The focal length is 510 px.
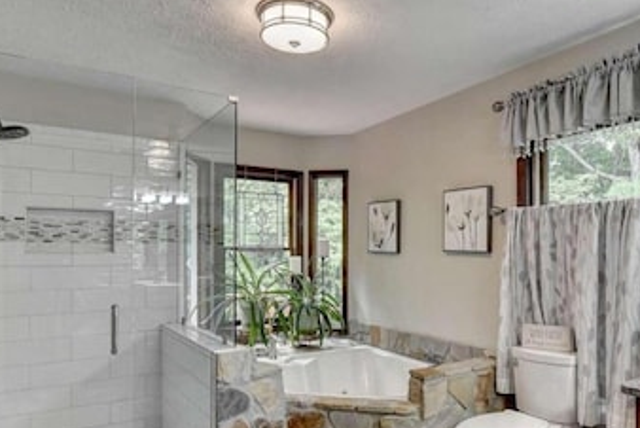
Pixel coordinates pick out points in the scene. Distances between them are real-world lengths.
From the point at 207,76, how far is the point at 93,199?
110 cm

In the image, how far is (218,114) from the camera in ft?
11.3

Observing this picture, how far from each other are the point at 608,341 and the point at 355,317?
8.20 ft

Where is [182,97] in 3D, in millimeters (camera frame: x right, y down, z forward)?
(-853, -725, 3525)

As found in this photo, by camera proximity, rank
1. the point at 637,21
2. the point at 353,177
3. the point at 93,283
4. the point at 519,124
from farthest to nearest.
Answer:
the point at 353,177, the point at 93,283, the point at 519,124, the point at 637,21

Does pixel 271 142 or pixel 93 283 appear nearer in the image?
pixel 93 283

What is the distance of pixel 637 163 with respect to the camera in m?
2.45

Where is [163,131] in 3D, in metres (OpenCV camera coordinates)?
(-1.00, -0.52, 3.60)

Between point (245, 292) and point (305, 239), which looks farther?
point (305, 239)

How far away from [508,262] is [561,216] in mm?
432

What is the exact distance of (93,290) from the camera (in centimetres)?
355

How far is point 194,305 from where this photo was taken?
3.34m

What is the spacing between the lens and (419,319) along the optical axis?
3851mm

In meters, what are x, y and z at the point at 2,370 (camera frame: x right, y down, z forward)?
(-1.92, 0.98, 3.32)

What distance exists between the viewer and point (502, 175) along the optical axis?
3.21 m

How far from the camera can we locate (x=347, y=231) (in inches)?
187

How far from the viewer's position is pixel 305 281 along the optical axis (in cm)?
427

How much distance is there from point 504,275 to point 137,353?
2.48 meters

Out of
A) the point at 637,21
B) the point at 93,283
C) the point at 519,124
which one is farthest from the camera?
the point at 93,283

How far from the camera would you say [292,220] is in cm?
482

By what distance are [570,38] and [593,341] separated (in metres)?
1.61

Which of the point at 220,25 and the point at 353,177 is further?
the point at 353,177

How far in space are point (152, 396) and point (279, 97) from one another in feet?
7.50
